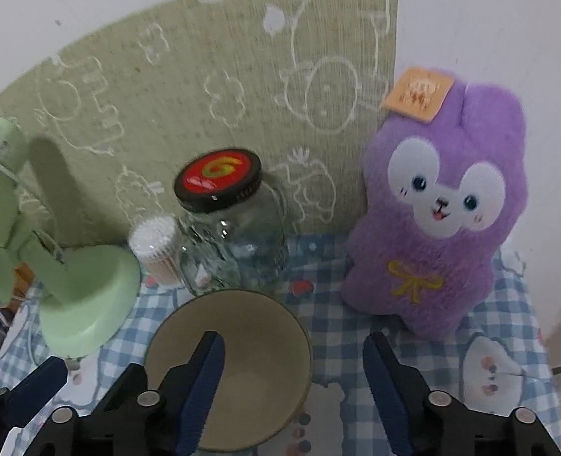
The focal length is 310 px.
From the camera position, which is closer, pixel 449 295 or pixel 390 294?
pixel 449 295

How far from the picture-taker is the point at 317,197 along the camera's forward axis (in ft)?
1.048

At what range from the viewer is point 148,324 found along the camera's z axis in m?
0.301

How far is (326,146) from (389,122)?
2.89 inches

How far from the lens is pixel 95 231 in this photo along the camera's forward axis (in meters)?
0.398

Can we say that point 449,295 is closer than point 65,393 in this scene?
Yes

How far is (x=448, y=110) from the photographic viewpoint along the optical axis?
0.620 feet

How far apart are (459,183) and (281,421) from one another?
0.642 feet

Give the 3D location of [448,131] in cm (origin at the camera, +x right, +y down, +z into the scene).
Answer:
(11.9, -7.2, 18.9)

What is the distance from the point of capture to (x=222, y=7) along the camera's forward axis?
7.70 inches

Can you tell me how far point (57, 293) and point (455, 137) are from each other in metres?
0.443

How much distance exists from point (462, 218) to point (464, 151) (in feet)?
0.159

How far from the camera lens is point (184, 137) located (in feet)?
0.937

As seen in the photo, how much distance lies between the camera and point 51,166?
0.319 meters

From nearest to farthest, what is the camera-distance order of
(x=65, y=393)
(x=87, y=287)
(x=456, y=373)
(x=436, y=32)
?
1. (x=436, y=32)
2. (x=456, y=373)
3. (x=65, y=393)
4. (x=87, y=287)

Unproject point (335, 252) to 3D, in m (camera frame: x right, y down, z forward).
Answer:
(0.061, 0.027, 0.335)

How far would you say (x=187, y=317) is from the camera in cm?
23.2

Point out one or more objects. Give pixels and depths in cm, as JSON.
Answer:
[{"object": "purple plush toy", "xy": [440, 219], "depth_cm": 19.4}, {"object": "bowl", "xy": [256, 333], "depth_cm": 23.0}]
